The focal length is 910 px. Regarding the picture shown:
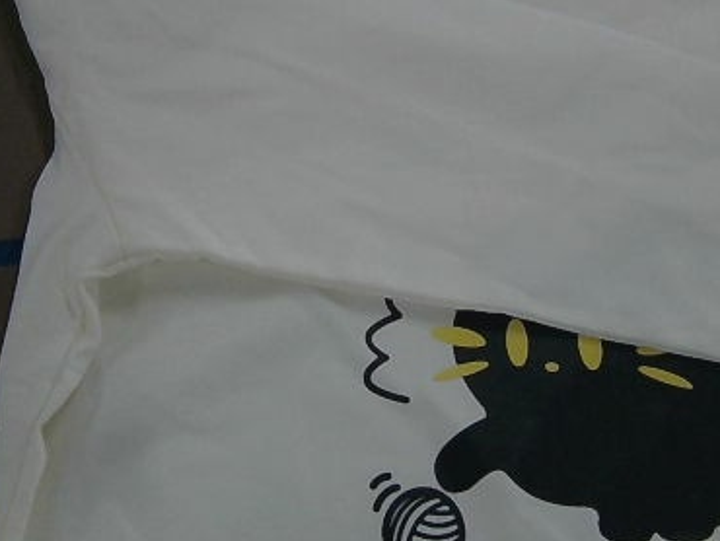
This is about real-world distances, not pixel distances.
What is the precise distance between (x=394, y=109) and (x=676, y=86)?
0.129 m

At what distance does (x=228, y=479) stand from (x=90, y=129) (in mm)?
144

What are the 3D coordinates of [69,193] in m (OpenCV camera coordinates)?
(-0.109, -0.029, 0.343)

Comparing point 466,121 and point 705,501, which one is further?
point 466,121

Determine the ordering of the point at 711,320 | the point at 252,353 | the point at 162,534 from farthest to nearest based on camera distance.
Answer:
the point at 711,320 > the point at 252,353 > the point at 162,534

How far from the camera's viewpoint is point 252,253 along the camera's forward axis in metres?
0.346

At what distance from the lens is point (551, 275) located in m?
0.360

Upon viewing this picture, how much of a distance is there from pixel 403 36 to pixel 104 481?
21.7 centimetres

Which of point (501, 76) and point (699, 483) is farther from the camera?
point (501, 76)

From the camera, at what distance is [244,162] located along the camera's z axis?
358 millimetres

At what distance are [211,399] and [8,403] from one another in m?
0.068

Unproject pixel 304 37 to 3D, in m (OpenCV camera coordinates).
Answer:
(-0.023, -0.098, 0.381)

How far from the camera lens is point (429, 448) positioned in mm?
334

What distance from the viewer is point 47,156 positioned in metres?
0.347

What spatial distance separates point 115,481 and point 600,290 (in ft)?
0.648

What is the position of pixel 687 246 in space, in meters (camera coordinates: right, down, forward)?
(0.137, -0.010, 0.375)

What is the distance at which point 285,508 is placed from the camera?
0.319 meters

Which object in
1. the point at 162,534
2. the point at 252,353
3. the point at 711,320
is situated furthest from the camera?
the point at 711,320

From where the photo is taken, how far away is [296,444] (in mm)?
326

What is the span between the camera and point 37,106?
1.157 ft

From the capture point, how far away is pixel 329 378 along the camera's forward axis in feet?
1.102

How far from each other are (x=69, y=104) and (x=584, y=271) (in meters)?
0.214

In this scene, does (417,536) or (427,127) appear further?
(427,127)
